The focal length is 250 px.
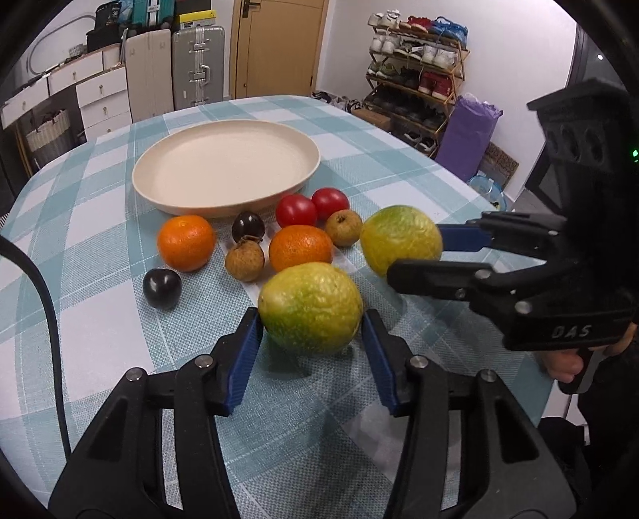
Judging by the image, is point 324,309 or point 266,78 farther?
point 266,78

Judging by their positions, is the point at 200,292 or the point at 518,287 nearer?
the point at 518,287

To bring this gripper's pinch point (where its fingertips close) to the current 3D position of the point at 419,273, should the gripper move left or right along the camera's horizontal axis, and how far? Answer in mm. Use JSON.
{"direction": "right", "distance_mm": 52}

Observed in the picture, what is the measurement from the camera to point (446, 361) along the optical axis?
5.23 inches

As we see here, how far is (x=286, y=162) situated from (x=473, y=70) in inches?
65.58

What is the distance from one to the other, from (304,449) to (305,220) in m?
0.148

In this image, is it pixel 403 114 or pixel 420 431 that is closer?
pixel 420 431

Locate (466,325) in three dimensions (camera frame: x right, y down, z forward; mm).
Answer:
(117, 57, 153)

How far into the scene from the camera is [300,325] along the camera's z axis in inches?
3.94

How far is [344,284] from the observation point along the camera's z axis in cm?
11.0

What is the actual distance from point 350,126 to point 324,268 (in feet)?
1.210

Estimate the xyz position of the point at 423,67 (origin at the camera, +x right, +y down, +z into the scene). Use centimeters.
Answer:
(71.0, -116.9, 113.3)

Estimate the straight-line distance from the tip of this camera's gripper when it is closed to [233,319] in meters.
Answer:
0.049

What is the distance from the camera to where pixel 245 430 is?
9.6 cm

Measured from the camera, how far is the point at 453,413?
0.350 ft

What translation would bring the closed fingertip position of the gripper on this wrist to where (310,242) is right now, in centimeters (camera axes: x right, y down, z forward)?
(-0.1, -3.9, 0.9)

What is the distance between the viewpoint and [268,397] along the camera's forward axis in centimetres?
11.1

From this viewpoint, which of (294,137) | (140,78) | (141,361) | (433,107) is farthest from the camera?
(433,107)

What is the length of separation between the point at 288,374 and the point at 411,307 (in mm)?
96

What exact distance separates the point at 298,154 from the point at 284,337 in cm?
22.3

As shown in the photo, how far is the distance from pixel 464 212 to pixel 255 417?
299 mm

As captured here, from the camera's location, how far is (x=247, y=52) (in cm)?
157.5

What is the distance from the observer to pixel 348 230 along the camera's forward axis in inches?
6.82

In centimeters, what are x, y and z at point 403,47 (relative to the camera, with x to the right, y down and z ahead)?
(60.2, -133.8, 112.6)

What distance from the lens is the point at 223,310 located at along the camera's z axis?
0.464ft

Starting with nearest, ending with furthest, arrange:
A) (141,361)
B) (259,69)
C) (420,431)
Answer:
(420,431) → (141,361) → (259,69)

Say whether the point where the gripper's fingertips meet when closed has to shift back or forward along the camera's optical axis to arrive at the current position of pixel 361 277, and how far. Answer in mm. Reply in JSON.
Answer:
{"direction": "forward", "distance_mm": 43}
